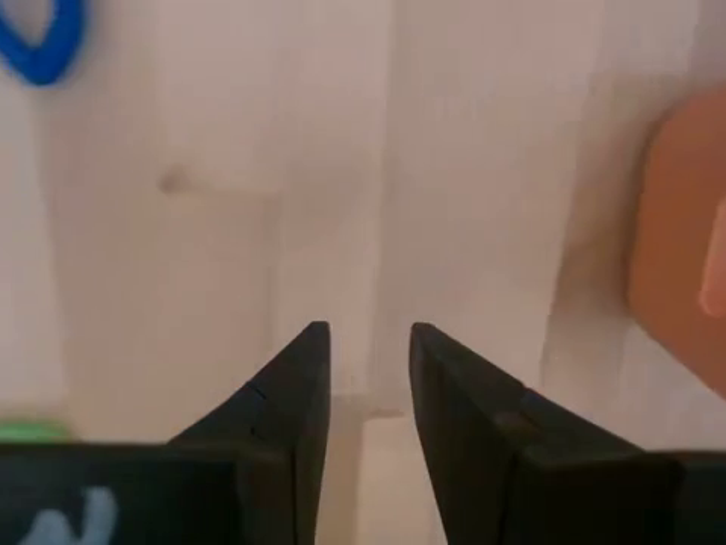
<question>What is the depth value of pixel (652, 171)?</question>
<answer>around 22.5 cm</answer>
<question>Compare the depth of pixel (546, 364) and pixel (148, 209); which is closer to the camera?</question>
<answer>pixel (148, 209)</answer>
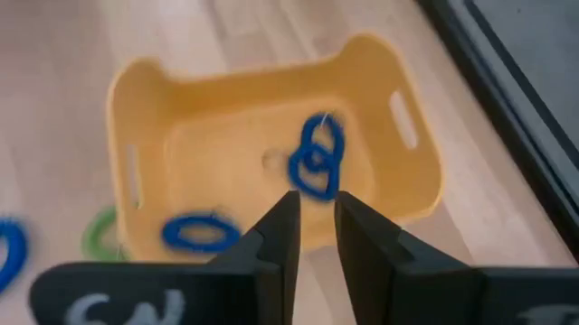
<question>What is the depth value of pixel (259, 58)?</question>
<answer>around 30.7 cm</answer>
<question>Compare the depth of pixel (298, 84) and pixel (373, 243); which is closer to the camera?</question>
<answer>pixel (373, 243)</answer>
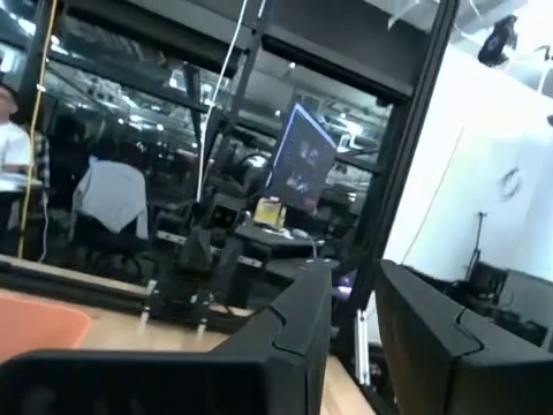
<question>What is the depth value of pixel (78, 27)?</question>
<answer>around 305.1 cm</answer>
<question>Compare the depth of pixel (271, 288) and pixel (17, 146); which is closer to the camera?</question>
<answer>pixel (271, 288)</answer>
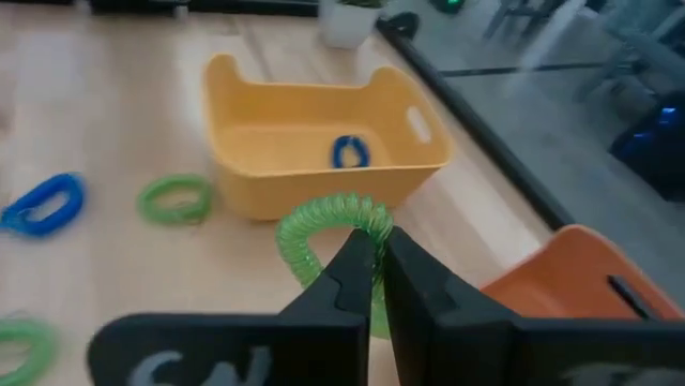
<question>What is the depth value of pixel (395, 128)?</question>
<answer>around 37.7 cm</answer>
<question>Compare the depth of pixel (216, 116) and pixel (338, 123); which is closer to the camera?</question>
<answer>pixel (216, 116)</answer>
